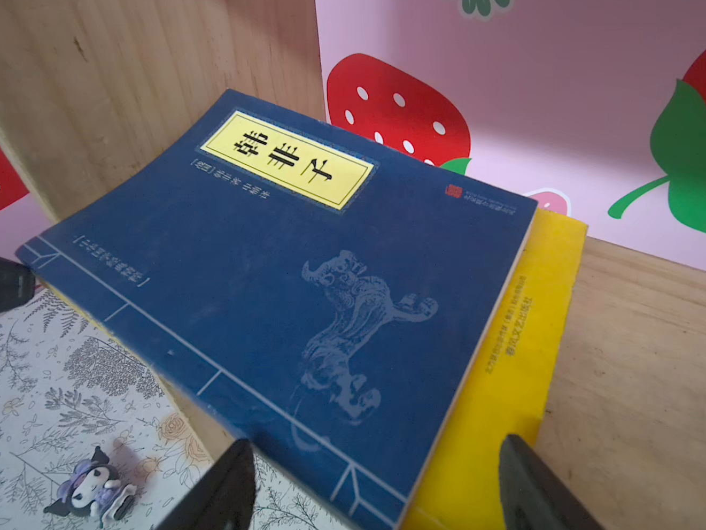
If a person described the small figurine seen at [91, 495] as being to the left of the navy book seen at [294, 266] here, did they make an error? No.
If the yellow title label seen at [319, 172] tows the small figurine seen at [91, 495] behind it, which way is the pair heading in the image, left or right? Right.
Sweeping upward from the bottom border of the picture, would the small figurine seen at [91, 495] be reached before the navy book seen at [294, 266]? Yes.
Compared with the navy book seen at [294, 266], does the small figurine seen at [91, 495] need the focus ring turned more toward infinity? Yes.
